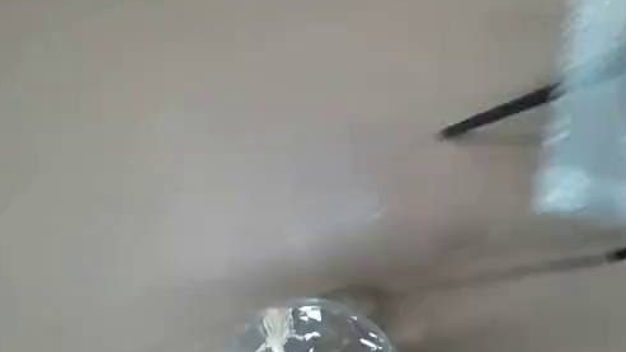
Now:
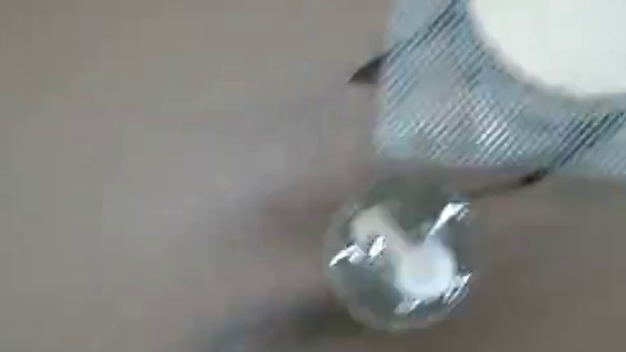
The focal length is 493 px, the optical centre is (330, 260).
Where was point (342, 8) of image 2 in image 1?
[444, 60]
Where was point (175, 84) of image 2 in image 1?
[263, 118]
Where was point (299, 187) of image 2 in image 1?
[382, 237]
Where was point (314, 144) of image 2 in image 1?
[402, 193]
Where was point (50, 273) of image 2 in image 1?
[97, 306]
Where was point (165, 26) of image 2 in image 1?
[260, 59]
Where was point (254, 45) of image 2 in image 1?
[350, 87]
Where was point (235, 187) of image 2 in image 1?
[314, 231]
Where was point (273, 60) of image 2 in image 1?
[368, 104]
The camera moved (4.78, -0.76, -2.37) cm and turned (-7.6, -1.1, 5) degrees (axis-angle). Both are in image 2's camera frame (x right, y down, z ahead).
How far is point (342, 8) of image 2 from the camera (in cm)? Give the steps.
Match in image 1: (444, 60)
Lens distortion: small
Without the rotation = (444, 60) rotated by (7.6, 1.1, -5) degrees = (440, -33)
Disparity in x = 440 - 342 = 98 px
Pixels from centre = 440 - 330 = 110 px
Depth = (focal length * move right - pixels from centre * move ahead) / disparity = (493 * 4.78 - 110 * (-2.37)) / 98 = (2356.54 - (-260.7)) / 98 = 2617.24 / 98 = 26.7 cm
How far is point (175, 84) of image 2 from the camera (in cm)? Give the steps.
Match in image 1: (263, 118)
Lens distortion: small
Without the rotation = (263, 118) rotated by (7.6, 1.1, -5) degrees = (254, 51)
Disparity in x = 254 - 175 = 79 px
Pixels from centre = 254 - 330 = -76 px
Depth = (focal length * move right - pixels from centre * move ahead) / disparity = (493 * 4.78 - (-76) * (-2.37)) / 79 = (2356.54 - 180.12) / 79 = 2176.42 / 79 = 27.5 cm
